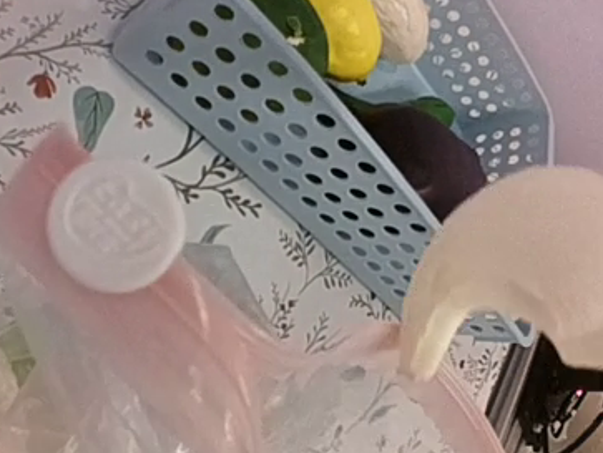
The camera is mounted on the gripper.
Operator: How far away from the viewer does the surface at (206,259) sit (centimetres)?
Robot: about 25.9 cm
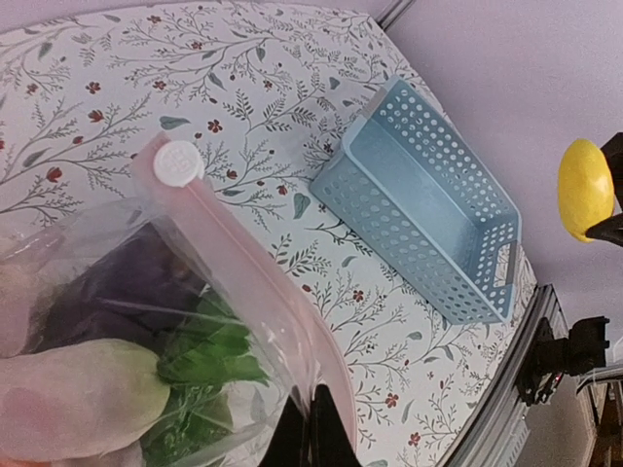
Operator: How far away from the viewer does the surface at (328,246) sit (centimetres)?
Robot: about 35.0 cm
